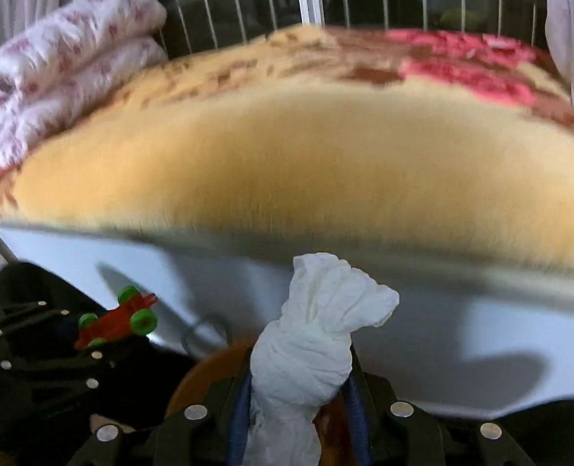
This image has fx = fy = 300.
farther from camera (the yellow floral plush blanket at 346,169 vs the spot at pixel 404,376): the spot at pixel 404,376
range to the spot at pixel 127,72: 24 in
the spot at pixel 512,279 observed depth: 5 in
proximity winner the spot at pixel 492,365 vs the twisted white paper tissue wad: the twisted white paper tissue wad
